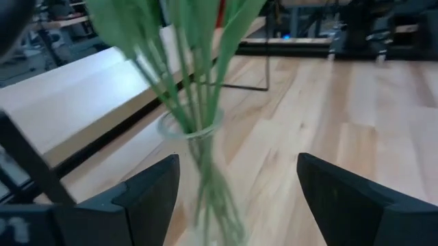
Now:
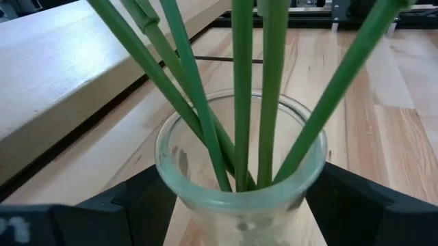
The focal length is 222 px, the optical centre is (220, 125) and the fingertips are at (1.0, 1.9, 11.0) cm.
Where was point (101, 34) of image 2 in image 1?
[135, 72]
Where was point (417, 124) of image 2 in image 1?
[371, 138]
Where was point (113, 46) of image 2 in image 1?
[142, 80]
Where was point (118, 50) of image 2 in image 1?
[145, 83]
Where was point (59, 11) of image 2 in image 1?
[104, 55]
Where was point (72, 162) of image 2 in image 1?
[109, 155]
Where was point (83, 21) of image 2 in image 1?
[122, 63]
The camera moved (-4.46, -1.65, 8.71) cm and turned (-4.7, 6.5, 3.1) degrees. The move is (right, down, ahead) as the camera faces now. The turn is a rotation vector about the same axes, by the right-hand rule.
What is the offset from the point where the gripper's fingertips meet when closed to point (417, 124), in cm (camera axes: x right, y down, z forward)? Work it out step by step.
Match in image 1: (371, 138)
Lens distortion: small
Without the rotation = (371, 138) rotated by (4.7, -6.5, -3.1) degrees = (337, 113)
Shift in x = 337 - 417 = -80 px
Pixels from centre = 337 - 220 = 117 px
Depth = (focal length * move right - pixels from centre * move ahead) / shift = (222 * (-4.46) - 117 * 8.71) / (-80) = (-990.12 - 1019.07) / (-80) = -2009.19 / (-80) = 25.1 cm
Right of the camera ≈ 22.6 cm
Down from the camera ≈ -0.1 cm
From the fingertips = (right, down, depth) - fingertips = (22.6, -0.1, 25.1) - (1.0, 1.9, 11.0) = (21.6, -2.0, 14.1) cm
Would the fingertips close on that exact spot? no
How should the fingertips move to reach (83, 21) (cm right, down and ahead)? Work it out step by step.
Match in image 1: (122, 63)
Lens distortion: small, but the point shifts too little to triangulate reliably
Depth by eye ≈ 17.8 cm
Right of the camera = (x - centre x) * depth / focal length = (83 - 220) * 17.8 / 222 = -11.0 cm
Down from the camera = (y - centre y) * depth / focal length = (21 - 125) * 17.8 / 222 = -8.3 cm
From the fingertips = (right, down, depth) - fingertips = (-11.0, -8.3, 17.8) - (1.0, 1.9, 11.0) = (-12.0, -10.2, 6.8) cm
Would the fingertips close on that exact spot? no
